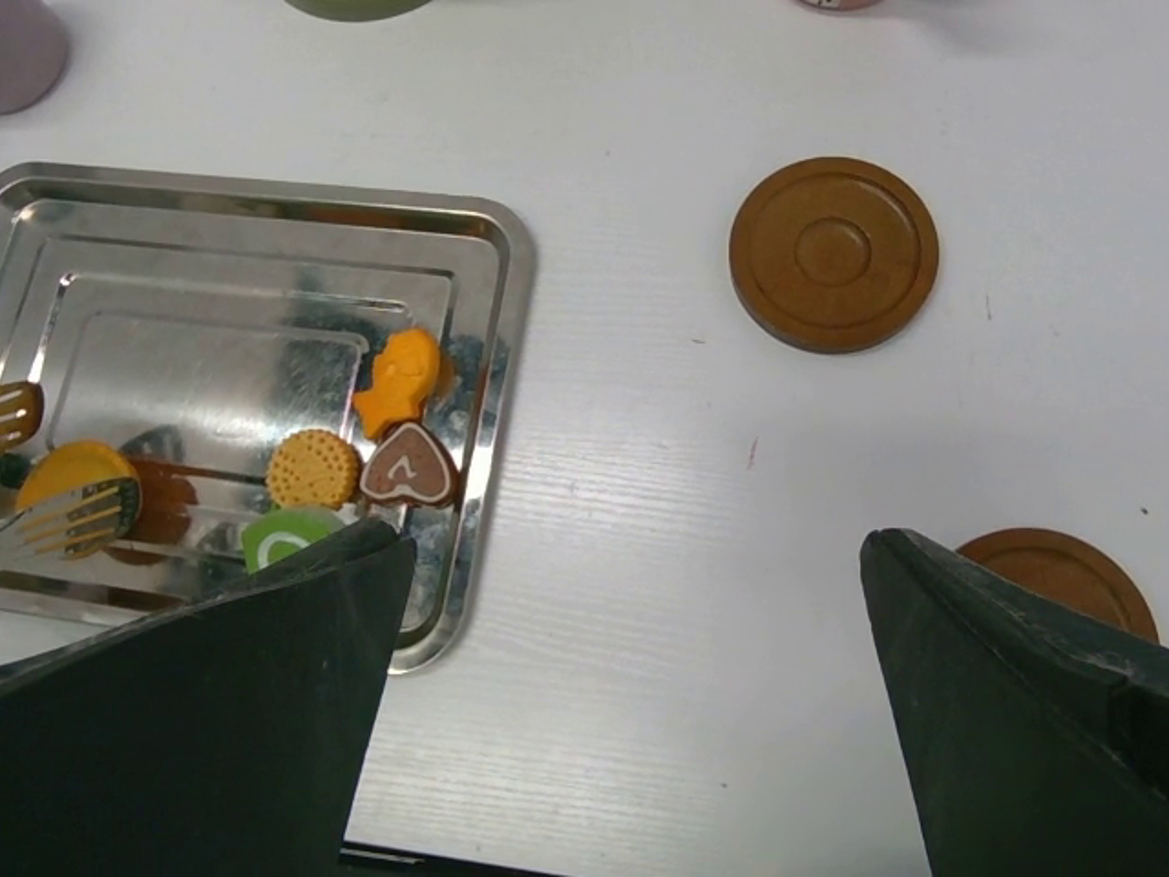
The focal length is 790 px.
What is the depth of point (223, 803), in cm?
8.5
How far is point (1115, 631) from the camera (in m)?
0.093
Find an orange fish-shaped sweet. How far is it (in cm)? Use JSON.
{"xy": [408, 366], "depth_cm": 41.2}
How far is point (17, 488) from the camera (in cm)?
43.6
